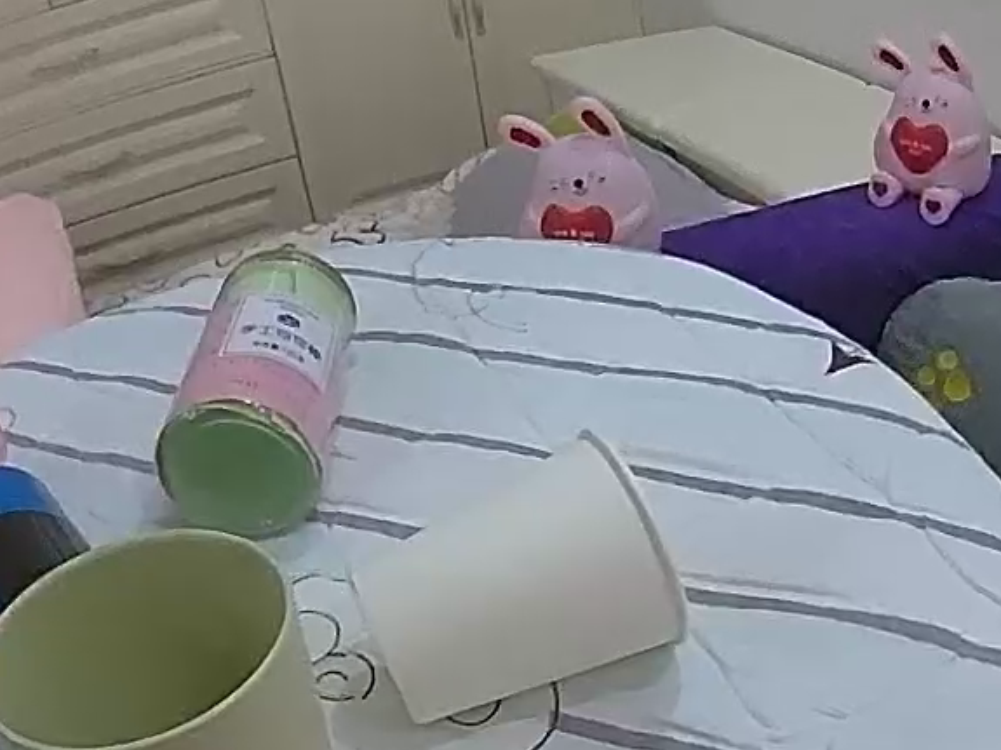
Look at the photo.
### If you removed whichever of the light green cup located at (148, 688) or the white paper cup located at (554, 576) is further right in the image, which would remain? Return JSON.
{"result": "the light green cup"}

### Would turning the camera left swing it away from or toward the light green cup located at (148, 688)? Return JSON.
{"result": "toward"}

